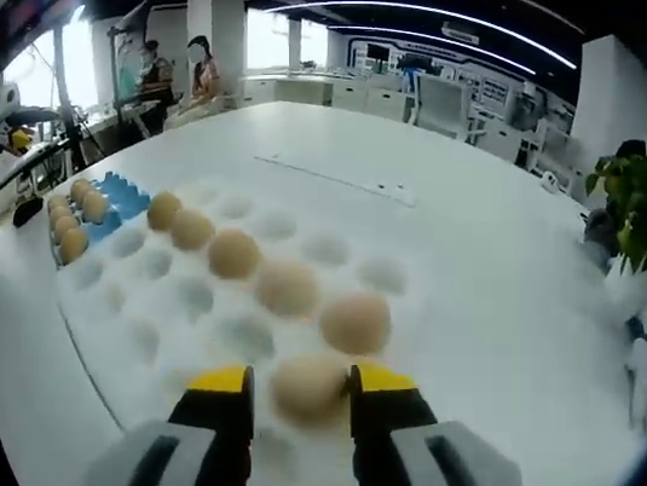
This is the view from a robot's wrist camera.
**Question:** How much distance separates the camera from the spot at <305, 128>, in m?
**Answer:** 0.621m

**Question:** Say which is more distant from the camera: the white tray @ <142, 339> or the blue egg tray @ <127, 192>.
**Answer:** The blue egg tray

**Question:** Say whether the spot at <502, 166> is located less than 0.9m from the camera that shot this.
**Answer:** Yep

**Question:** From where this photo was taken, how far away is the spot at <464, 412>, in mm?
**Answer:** 130mm

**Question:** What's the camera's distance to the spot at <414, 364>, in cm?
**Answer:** 16.1cm

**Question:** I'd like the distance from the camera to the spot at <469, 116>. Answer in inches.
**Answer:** 57.8in

